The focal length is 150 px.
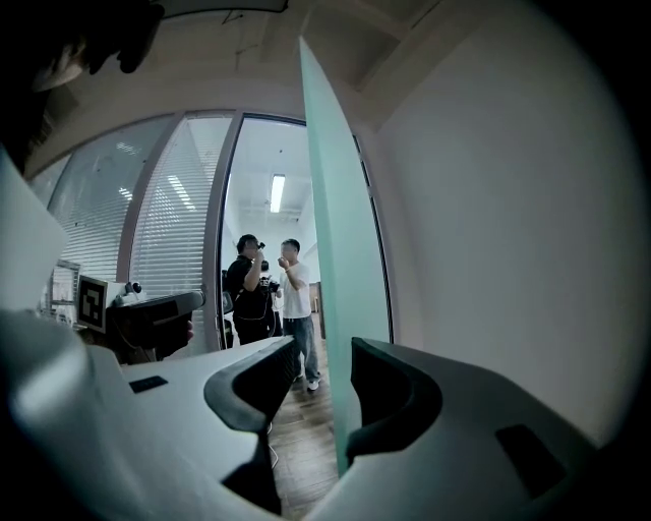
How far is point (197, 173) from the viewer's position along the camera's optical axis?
23.13 inches

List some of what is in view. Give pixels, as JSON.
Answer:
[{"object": "white wall", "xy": [488, 225]}, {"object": "glass door", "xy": [331, 235]}]

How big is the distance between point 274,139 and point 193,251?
2574 millimetres

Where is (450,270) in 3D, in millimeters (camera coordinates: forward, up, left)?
(723, -61, -721)

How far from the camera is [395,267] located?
93.6cm

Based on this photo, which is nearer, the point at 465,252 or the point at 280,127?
the point at 465,252

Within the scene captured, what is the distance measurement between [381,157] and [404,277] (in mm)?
984

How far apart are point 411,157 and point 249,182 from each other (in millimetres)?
3241

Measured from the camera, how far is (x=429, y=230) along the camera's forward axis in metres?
0.831

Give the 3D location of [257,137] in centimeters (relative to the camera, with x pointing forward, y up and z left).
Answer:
(203.8, 202.7, 108.7)

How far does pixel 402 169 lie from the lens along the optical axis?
0.959 m

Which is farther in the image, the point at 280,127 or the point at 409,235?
the point at 280,127

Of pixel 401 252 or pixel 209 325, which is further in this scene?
pixel 401 252

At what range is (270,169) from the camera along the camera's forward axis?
2.746m

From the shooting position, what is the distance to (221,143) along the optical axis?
653 mm

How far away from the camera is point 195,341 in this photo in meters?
0.475

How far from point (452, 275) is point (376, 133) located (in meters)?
1.308

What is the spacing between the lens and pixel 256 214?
3995 mm
